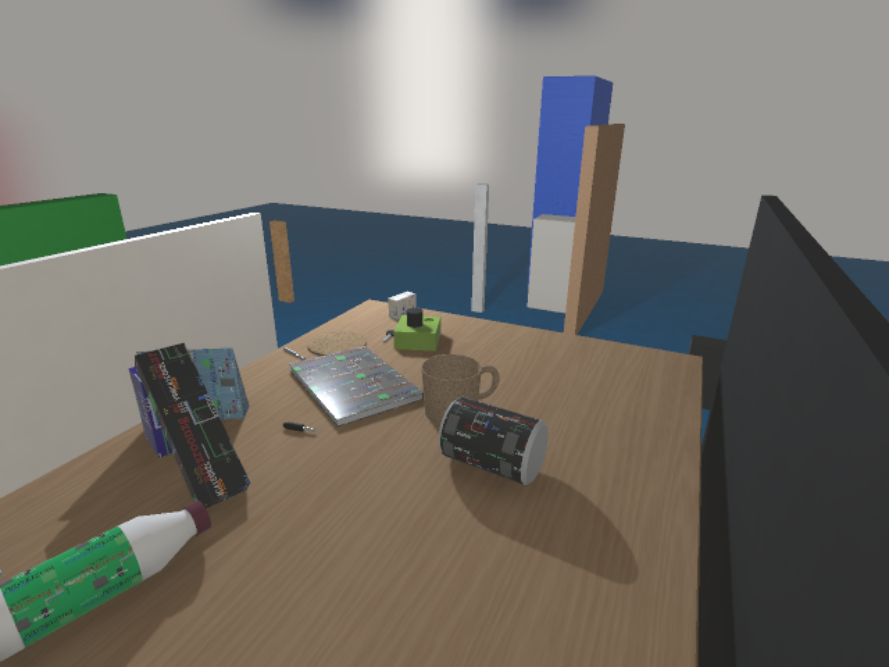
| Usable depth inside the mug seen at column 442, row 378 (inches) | 2.7 |
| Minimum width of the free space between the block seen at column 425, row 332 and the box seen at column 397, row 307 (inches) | 2.4 |
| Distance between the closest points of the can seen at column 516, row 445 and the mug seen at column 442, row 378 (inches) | 1.1 |
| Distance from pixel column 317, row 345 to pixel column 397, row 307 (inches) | 7.6 |
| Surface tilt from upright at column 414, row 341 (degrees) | 0 |
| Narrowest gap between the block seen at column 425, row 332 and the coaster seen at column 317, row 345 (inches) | 2.1 |
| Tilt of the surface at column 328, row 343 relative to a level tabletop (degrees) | 0 |
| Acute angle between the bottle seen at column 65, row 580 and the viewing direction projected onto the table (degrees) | 42 |
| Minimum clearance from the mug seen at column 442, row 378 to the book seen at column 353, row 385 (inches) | 0.6 |
